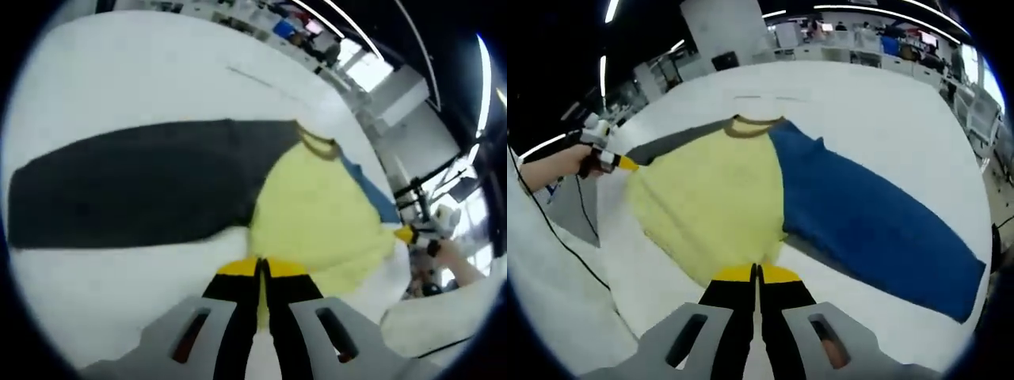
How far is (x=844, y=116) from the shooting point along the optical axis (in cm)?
27.1

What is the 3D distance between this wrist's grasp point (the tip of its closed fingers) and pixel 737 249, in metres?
0.052

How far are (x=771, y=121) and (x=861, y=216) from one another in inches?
9.46

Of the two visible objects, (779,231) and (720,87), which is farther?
(720,87)

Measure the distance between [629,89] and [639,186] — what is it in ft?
18.974

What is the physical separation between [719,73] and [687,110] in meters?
0.761

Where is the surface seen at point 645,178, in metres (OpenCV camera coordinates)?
(-0.240, -0.024, 0.300)

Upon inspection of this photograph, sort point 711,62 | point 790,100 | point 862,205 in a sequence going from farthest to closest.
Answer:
point 711,62, point 790,100, point 862,205

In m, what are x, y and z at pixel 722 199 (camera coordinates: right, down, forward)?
(-0.046, 0.011, 0.213)

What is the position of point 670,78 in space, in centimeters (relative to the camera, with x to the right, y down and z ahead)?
(-280.9, -360.1, 396.6)

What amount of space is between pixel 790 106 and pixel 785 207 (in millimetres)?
274

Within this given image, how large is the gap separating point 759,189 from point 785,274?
0.126 m

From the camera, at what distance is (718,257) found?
0.166 meters

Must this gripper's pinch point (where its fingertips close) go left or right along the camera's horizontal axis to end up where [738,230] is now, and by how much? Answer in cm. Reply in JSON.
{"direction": "left", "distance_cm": 3.3}

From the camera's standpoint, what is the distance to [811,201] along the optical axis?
6.76 inches

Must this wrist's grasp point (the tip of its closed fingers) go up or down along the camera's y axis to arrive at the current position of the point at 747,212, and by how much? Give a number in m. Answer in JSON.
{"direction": "up", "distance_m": 0.030}

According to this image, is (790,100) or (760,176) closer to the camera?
(760,176)

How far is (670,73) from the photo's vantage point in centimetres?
380.9

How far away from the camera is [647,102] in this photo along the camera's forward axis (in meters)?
4.016

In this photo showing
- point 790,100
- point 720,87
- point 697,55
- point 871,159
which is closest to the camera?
point 871,159

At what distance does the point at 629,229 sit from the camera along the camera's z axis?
235 millimetres

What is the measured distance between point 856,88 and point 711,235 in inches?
19.86

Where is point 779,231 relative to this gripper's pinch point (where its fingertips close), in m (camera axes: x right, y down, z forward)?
(0.011, -0.014, 0.041)

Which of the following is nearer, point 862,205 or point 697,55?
point 862,205

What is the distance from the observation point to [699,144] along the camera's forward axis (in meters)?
0.328

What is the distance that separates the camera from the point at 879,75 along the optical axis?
0.418m

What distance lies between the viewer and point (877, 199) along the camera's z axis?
15.2cm
